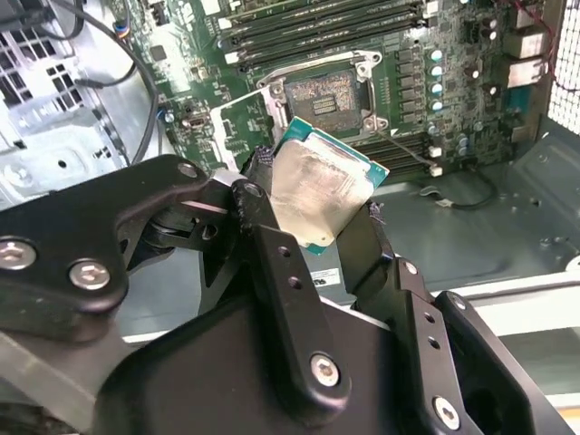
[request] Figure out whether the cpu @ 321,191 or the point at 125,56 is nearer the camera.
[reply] the cpu @ 321,191
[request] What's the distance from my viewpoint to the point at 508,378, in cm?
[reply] 8.7cm
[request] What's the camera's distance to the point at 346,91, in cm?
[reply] 29.6cm
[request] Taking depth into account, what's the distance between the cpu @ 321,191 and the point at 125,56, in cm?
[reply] 24.9cm
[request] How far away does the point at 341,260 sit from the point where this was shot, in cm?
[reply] 14.8cm
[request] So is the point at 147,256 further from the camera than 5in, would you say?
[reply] no
